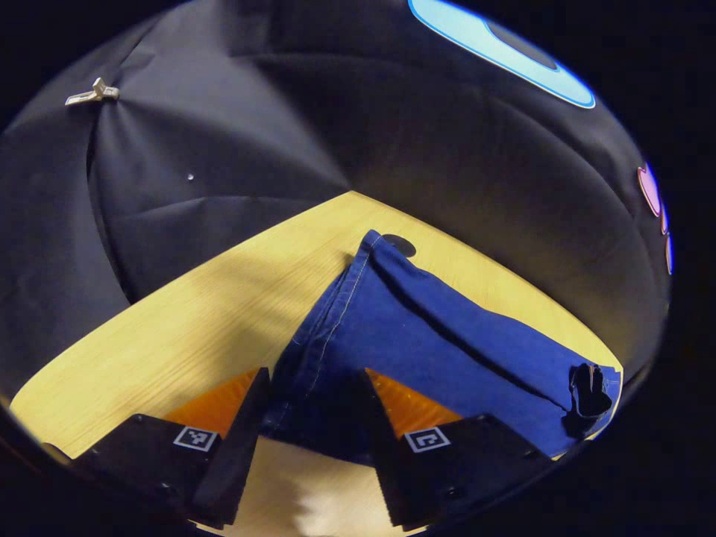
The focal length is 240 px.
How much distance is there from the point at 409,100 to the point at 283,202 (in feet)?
0.950

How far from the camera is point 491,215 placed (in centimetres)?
31.5

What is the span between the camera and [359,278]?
226 mm

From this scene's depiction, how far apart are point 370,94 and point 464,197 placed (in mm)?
213

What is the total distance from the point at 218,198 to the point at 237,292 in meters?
0.248

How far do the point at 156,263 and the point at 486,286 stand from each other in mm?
547

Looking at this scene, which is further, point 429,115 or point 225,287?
point 429,115

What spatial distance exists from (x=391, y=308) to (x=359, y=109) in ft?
1.012

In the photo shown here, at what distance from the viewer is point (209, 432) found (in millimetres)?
53

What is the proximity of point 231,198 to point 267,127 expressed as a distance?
149 millimetres

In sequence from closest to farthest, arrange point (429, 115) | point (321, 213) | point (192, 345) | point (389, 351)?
1. point (192, 345)
2. point (389, 351)
3. point (429, 115)
4. point (321, 213)

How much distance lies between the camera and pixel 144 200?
0.249 meters

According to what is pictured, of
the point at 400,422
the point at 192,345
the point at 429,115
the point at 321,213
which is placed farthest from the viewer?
the point at 321,213

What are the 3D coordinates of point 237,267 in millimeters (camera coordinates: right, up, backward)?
(-116, 2, -211)

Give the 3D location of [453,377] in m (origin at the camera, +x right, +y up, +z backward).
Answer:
(0.084, -0.101, -0.170)

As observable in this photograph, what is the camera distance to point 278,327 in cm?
17.4

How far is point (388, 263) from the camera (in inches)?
9.20

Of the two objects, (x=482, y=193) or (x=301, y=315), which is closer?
(x=301, y=315)

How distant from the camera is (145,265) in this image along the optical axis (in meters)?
0.303

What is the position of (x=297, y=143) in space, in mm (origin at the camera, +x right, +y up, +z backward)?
(-91, 237, -337)

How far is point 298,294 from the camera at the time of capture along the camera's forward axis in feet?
0.674

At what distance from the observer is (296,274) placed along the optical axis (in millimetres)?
226

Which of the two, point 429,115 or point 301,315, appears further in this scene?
point 429,115
